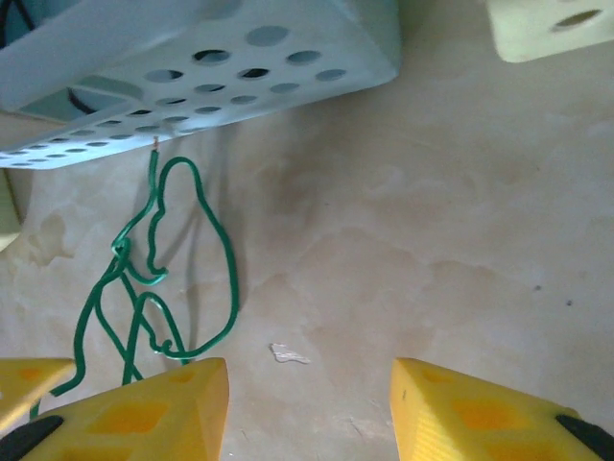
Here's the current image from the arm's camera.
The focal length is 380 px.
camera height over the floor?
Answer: roughly 11.9 cm
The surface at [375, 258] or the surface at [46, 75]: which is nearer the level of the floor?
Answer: the surface at [375, 258]
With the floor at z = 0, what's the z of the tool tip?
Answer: roughly 3.9 cm
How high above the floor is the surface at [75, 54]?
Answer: roughly 8.4 cm
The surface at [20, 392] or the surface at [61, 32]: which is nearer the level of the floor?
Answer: the surface at [20, 392]
